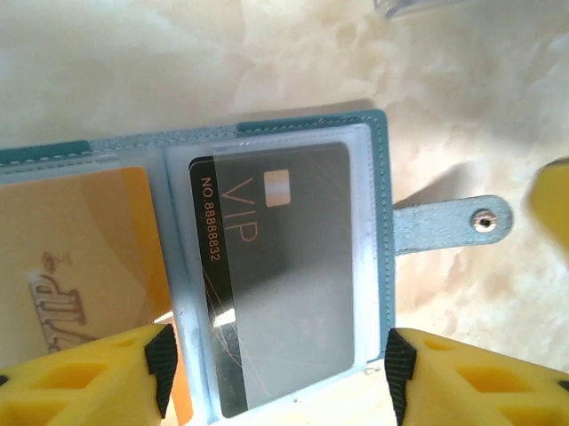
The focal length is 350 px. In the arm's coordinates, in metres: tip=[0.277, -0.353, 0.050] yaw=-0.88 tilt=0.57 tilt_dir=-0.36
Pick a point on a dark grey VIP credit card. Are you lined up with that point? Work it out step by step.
Dark grey VIP credit card: pixel (284, 275)
Going straight down, the gripper lands at: (247, 310)
Error right in the image ~ 0.013 m
Error up in the image ~ 0.010 m
Image right, in the arm's axes = (cos(yaw), sin(yaw)) = (cos(-0.88), sin(-0.88)) = (0.637, -0.771)
Image up, in the arm's axes = (-sin(yaw), cos(yaw)) = (0.771, 0.637)
Move = error right * image right + error up * image up = 0.013 * (0.637, -0.771) + 0.010 * (0.771, 0.637) = (0.016, -0.004) m
Goal = tip + move = (0.277, -0.353) + (0.016, -0.004) = (0.293, -0.357) m
Length of the move = sqrt(0.016**2 + (-0.004)**2) = 0.016 m
Lined up (within 0.02 m)? 0.016 < 0.02, so yes
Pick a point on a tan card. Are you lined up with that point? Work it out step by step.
Tan card: pixel (80, 266)
Going straight down, the gripper lands at: (247, 310)
Error right in the image ~ -0.045 m
Error up in the image ~ 0.022 m
Image right, in the arm's axes = (cos(yaw), sin(yaw)) = (cos(-0.88), sin(-0.88)) = (0.637, -0.771)
Image up, in the arm's axes = (-sin(yaw), cos(yaw)) = (0.771, 0.637)
Move = error right * image right + error up * image up = -0.045 * (0.637, -0.771) + 0.022 * (0.771, 0.637) = (-0.012, 0.049) m
Goal = tip + move = (0.277, -0.353) + (-0.012, 0.049) = (0.265, -0.304) m
Length of the move = sqrt((-0.012)**2 + 0.049**2) = 0.050 m
Lined up (within 0.02 m)? 0.050 >= 0.02, so no
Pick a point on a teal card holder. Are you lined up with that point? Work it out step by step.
Teal card holder: pixel (380, 177)
Going straight down, the gripper lands at: (247, 310)
Error right in the image ~ 0.055 m
Error up in the image ~ 0.041 m
Image right, in the arm's axes = (cos(yaw), sin(yaw)) = (cos(-0.88), sin(-0.88)) = (0.637, -0.771)
Image up, in the arm's axes = (-sin(yaw), cos(yaw)) = (0.771, 0.637)
Move = error right * image right + error up * image up = 0.055 * (0.637, -0.771) + 0.041 * (0.771, 0.637) = (0.067, -0.016) m
Goal = tip + move = (0.277, -0.353) + (0.067, -0.016) = (0.344, -0.369) m
Length of the move = sqrt(0.067**2 + (-0.016)**2) = 0.069 m
Lined up (within 0.02 m)? 0.069 >= 0.02, so no
